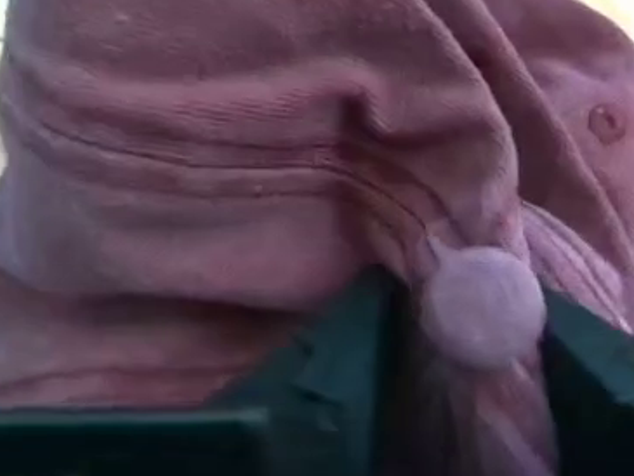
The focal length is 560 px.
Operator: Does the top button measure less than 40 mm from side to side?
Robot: yes
